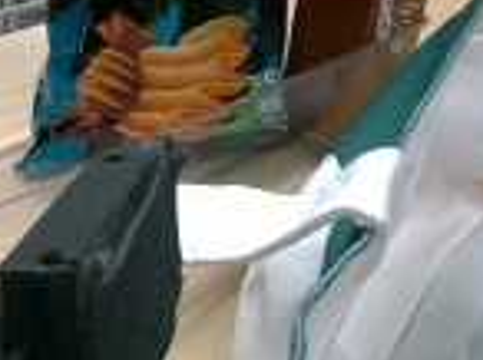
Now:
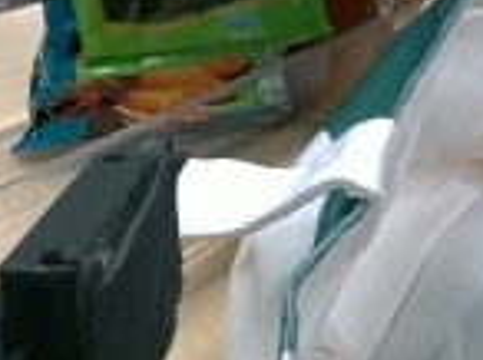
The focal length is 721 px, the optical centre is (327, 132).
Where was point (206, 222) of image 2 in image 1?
[213, 249]
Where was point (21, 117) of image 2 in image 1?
[25, 134]
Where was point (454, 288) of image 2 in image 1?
[459, 310]
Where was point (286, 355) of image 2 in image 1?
out of view
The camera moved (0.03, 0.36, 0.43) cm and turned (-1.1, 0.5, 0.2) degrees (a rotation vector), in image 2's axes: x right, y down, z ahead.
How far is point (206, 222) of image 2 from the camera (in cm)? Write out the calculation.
Match in image 1: (213, 249)
Lens distortion: small
With the camera's turn undone = (213, 249) rotated by (1.1, -0.5, -0.2) degrees = (207, 235)
Shift in y = 235 - 222 = 13 px
Pixels from centre = 235 - 132 = 103 px
Depth = (focal length × move down - pixels from centre × move ahead) / shift = (721 × 0.36 - 103 × 0.43) / 13 = (259.56 - 44.29) / 13 = 215.27 / 13 = 16.6 cm
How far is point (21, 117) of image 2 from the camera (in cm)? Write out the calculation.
Match in image 1: (25, 134)
Lens distortion: small
With the camera's turn undone = (25, 134) rotated by (1.1, -0.5, -0.2) degrees = (18, 121)
Shift in y = 121 - 117 = 4 px, too small to triangulate
Estimated depth ≈ 41.0 cm
